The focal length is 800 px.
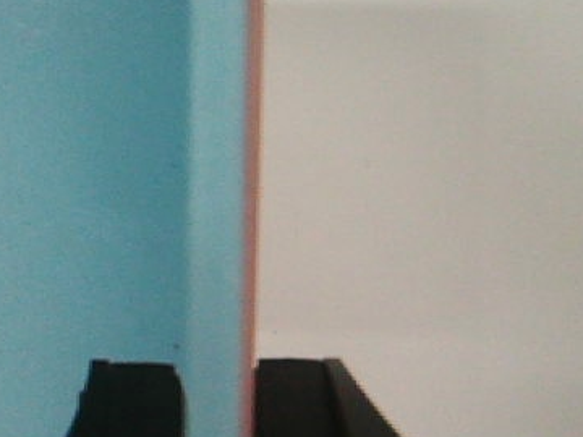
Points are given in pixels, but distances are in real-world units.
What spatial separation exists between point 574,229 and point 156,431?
262mm

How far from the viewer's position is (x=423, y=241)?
1.060 feet

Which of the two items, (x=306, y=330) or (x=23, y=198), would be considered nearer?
(x=23, y=198)

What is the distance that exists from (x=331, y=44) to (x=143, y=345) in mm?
162

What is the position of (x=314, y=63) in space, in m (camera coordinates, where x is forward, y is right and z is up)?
(0.319, 0.009, 0.062)

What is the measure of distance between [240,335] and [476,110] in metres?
0.238

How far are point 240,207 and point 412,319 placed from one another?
0.230m

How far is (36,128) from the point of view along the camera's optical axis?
0.195 metres

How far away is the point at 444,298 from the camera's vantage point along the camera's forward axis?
12.82 inches

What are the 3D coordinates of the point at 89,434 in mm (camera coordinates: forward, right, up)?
(91, -23, -25)

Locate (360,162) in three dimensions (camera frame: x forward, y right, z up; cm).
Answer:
(32.1, 2.7, 2.2)

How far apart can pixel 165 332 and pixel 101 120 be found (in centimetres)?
5.7

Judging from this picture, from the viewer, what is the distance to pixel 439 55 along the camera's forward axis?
317 mm

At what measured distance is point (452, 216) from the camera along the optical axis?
1.057ft

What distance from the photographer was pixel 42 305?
0.651ft

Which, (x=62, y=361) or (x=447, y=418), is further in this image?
(x=447, y=418)

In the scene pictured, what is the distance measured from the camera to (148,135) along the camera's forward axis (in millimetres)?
203

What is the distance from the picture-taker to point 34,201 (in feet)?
0.639

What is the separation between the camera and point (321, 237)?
325mm

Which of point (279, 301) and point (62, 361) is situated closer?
point (62, 361)

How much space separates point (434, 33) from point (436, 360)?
129mm
